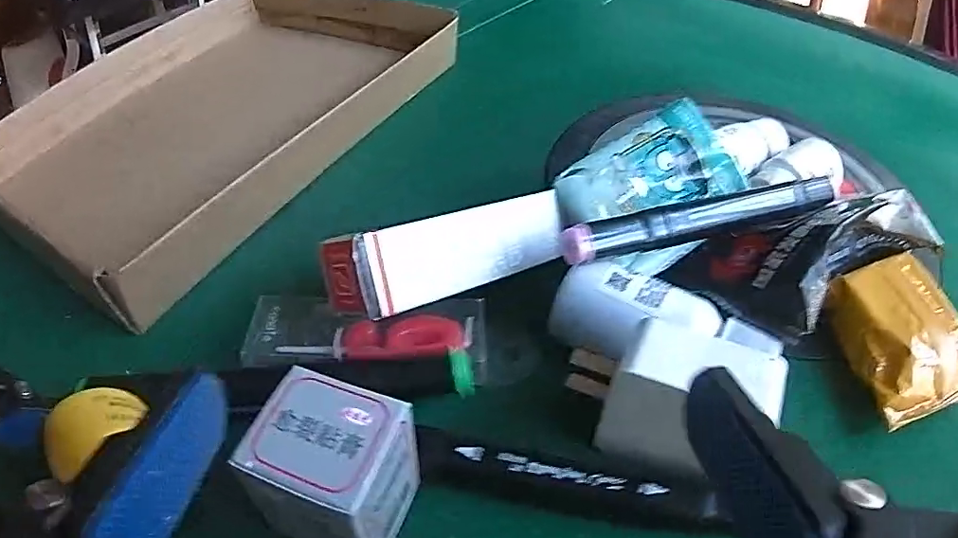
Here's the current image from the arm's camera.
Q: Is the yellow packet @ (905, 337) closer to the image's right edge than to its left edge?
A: yes
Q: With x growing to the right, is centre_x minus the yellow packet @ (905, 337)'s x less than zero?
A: yes
